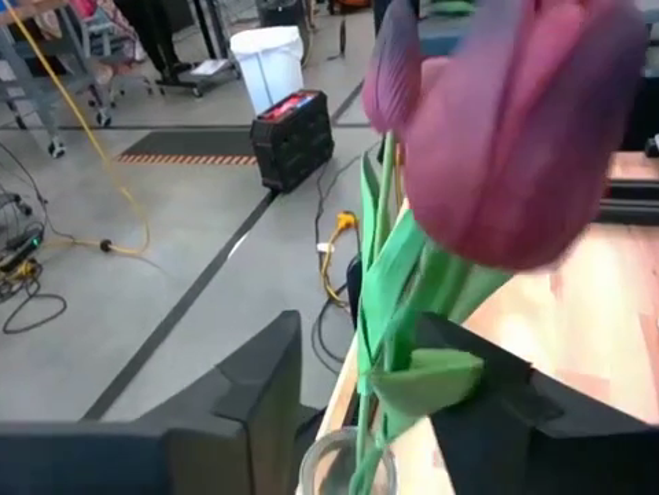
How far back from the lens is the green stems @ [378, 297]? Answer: approximately 17.3 cm
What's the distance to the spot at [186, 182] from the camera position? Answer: approximately 267.6 cm
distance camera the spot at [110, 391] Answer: approximately 150.6 cm
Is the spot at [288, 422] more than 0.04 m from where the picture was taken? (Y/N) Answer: Y
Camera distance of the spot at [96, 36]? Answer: approximately 397.0 cm
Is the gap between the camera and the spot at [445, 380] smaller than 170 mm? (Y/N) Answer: Y
